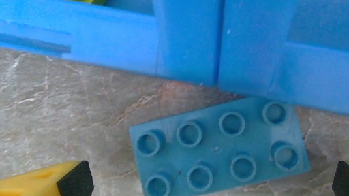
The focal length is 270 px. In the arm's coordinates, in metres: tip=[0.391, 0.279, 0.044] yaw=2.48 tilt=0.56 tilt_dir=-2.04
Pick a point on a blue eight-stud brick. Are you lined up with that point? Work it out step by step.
Blue eight-stud brick: pixel (219, 157)
Spot straight below the gripper: (214, 169)
Error right in the picture ≈ 0.002 m
Error up in the picture ≈ 0.004 m
Picture right, in the arm's axes = (cos(yaw), sin(yaw)) = (cos(2.48), sin(2.48)) = (-0.789, 0.614)
Picture up, in the arm's axes = (-sin(yaw), cos(yaw)) = (-0.614, -0.789)
Move = error right · picture right + error up · picture up = 0.002 · (-0.789, 0.614) + 0.004 · (-0.614, -0.789) = (-0.004, -0.002) m
Target = tip + move = (0.391, 0.279) + (-0.004, -0.002) = (0.387, 0.277) m
Distance to move = √((-0.004)² + (-0.002)²) = 0.004 m
Lined up (within 0.02 m)? 0.004 < 0.02, so yes
